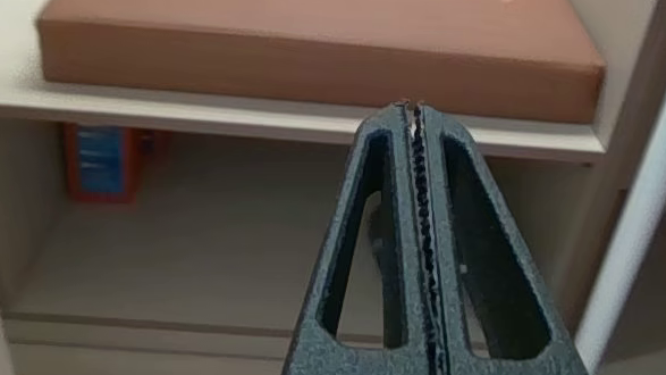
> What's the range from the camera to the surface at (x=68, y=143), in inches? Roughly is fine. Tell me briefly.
The camera is separated from the surface at (x=68, y=143) by 47 inches.
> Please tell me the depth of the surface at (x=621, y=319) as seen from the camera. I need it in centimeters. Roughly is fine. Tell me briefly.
In this image, the depth of the surface at (x=621, y=319) is roughly 125 centimeters.
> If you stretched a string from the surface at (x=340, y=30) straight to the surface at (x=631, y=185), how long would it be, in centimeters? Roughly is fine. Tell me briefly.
The Euclidean distance from the surface at (x=340, y=30) to the surface at (x=631, y=185) measures 41 centimeters.
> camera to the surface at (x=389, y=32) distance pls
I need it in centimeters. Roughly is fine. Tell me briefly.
The depth of the surface at (x=389, y=32) is 90 centimeters.
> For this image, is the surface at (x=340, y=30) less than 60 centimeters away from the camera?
No.
